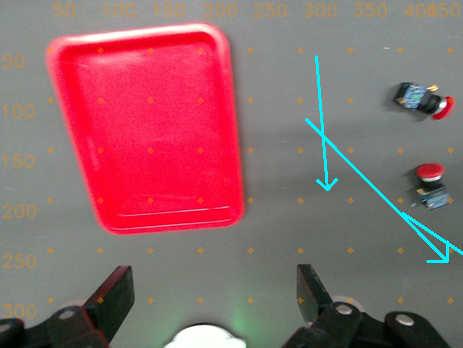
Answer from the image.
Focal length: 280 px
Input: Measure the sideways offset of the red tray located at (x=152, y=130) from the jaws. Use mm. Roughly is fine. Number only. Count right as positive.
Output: -130
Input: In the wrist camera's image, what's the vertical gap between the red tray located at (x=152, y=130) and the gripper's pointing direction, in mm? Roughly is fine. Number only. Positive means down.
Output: -113
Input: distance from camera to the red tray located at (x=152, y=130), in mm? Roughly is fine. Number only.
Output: 479
